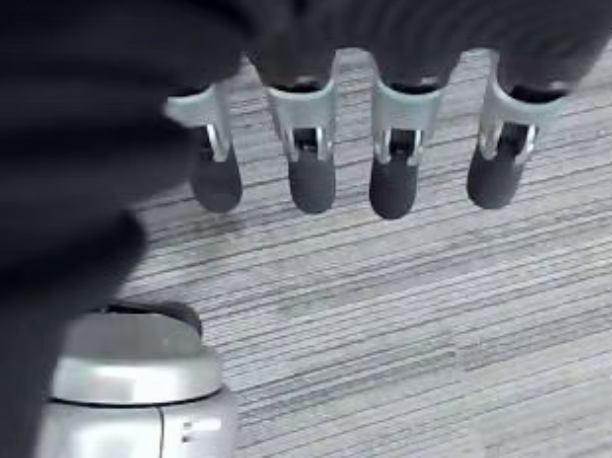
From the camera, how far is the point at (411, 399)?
61 cm

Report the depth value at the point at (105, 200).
7 cm

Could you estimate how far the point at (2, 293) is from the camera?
8 cm

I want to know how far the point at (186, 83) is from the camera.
7 cm

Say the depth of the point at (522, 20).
8 cm

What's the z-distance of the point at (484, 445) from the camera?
61 cm

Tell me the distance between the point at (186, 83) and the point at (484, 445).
62 cm

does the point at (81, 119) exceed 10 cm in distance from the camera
no

